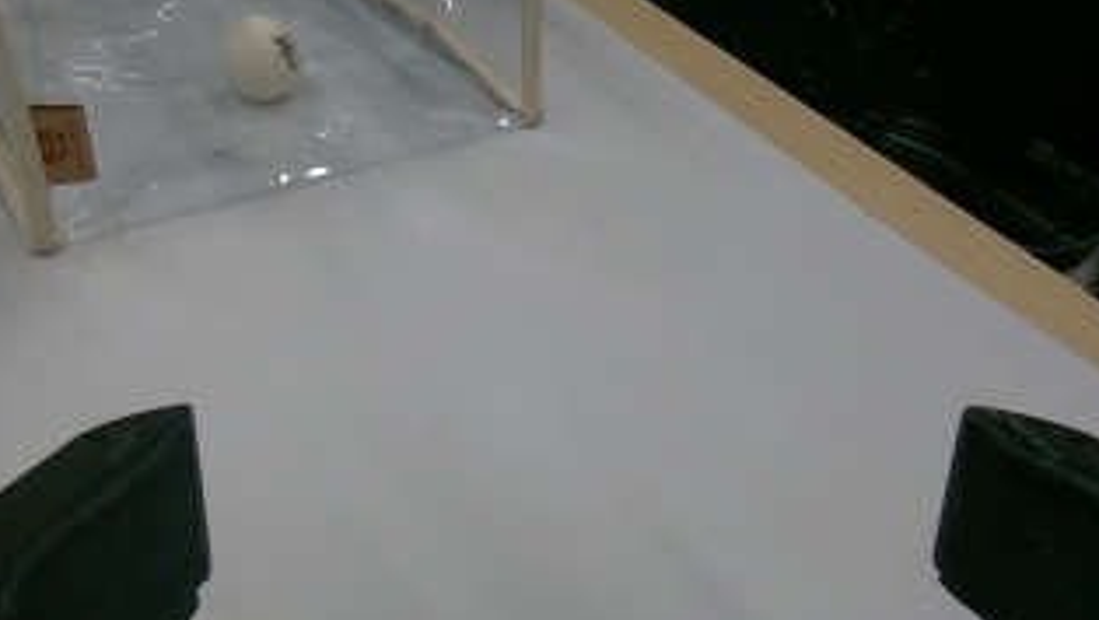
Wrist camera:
Which way would a fan aimed from the small brown label near (61, 131) at the white ball near (257, 50) push the air, left or right as seen by the camera?
right
After a 180-degree roll of the camera about its lens axis, is the white ball near (257, 50) pictured to the left or right of the small brown label near (61, 131)?
left
